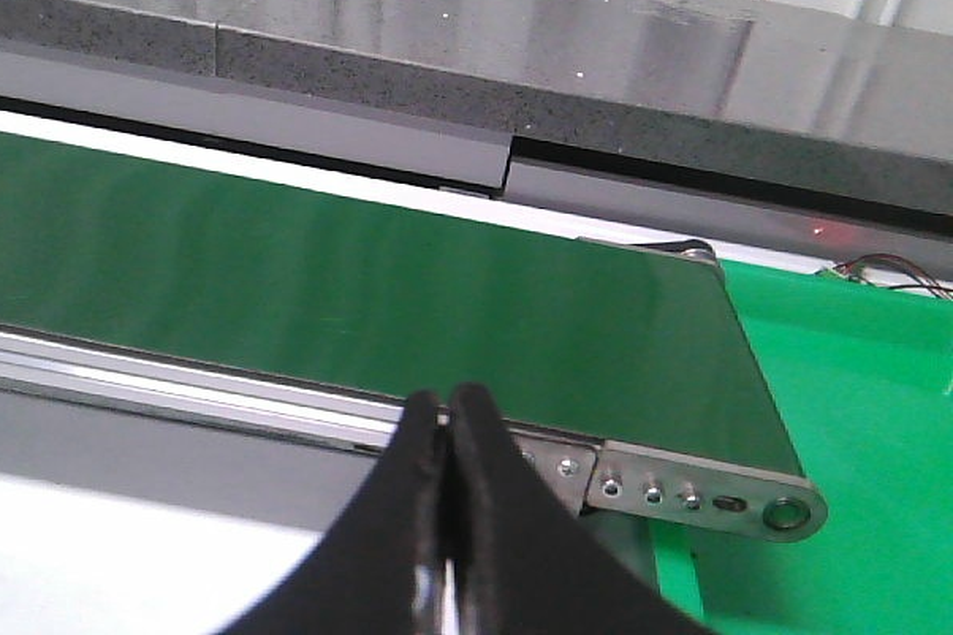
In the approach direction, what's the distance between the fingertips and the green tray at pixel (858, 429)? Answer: 0.263 m
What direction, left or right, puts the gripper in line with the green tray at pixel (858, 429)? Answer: Right
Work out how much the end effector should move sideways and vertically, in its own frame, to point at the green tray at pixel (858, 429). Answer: 0.219 m right / 0.174 m down
